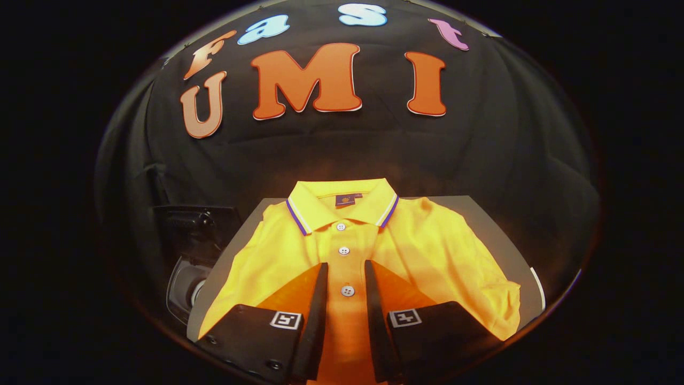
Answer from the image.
How much distance lies between the tabletop @ column 483, row 214 and pixel column 428, row 113, point to point in meters? Digits only.
=> 0.461
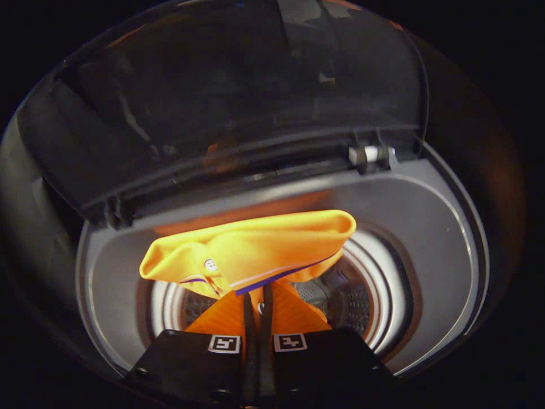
How much distance lies between pixel column 305, row 326 and pixel column 223, row 303, point to point in meters? Digits only.
=> 0.056
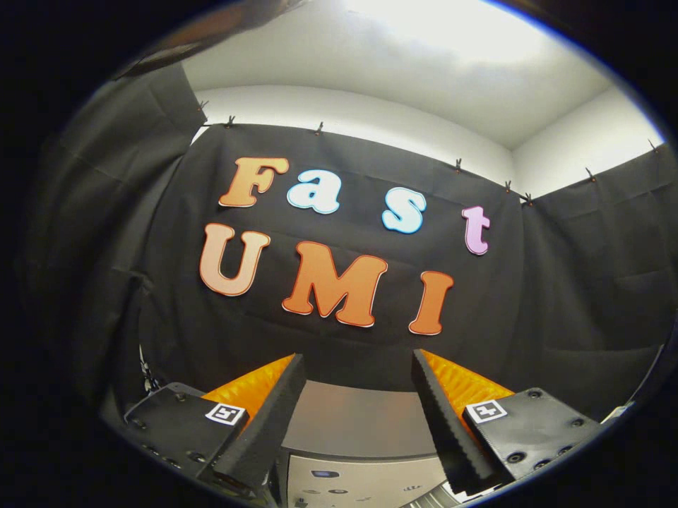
How much distance lies between pixel column 296, row 159 and pixel column 176, row 281, point to point in meters? Digits only.
=> 0.876
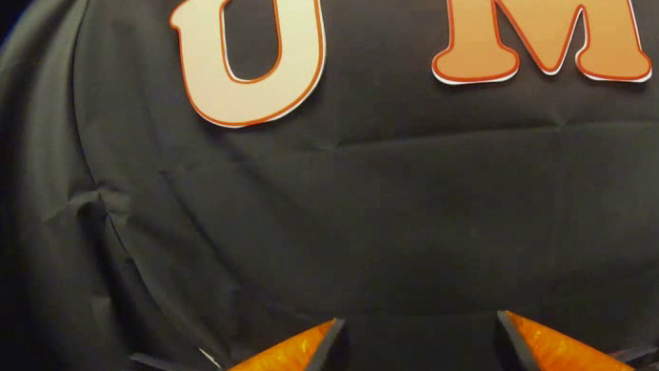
How much distance lies between the black cloth wall @ column 410, row 224 and pixel column 155, row 221, point to point in meters? Digits only.
=> 0.559
